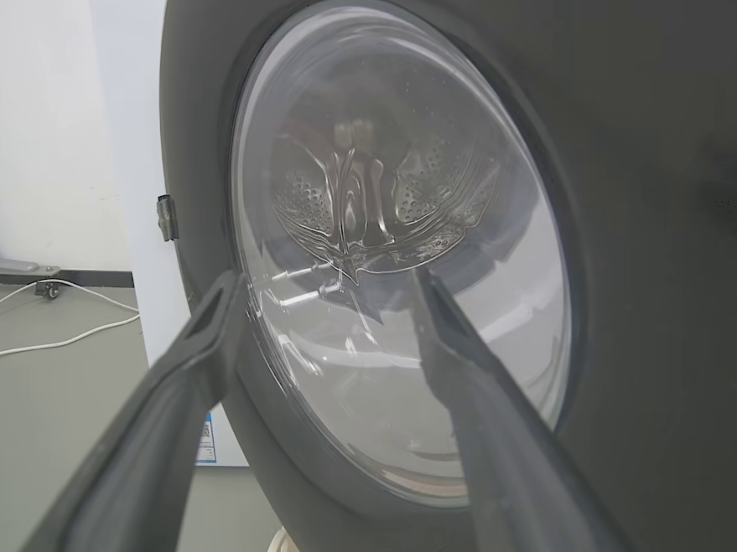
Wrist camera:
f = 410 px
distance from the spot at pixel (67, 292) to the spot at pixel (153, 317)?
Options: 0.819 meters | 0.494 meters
0.819 meters
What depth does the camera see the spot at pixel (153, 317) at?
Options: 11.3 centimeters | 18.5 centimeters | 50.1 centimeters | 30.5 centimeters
50.1 centimeters
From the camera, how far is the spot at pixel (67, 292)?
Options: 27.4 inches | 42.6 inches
42.6 inches
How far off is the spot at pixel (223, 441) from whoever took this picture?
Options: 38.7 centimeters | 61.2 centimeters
61.2 centimeters
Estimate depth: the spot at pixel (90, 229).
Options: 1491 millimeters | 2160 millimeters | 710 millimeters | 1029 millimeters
1029 millimeters
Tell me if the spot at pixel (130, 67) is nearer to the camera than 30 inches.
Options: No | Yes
Yes
